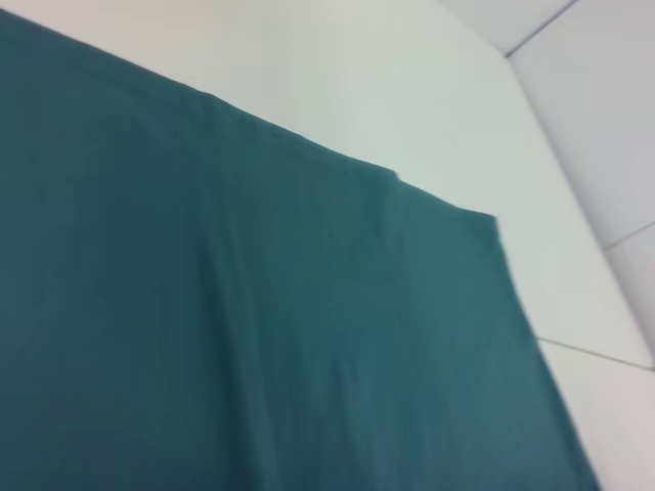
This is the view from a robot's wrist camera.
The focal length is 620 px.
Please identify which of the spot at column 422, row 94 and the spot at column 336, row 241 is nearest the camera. The spot at column 336, row 241
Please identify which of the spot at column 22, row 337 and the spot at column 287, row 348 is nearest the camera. The spot at column 22, row 337
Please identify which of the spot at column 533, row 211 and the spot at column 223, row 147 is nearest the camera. The spot at column 223, row 147
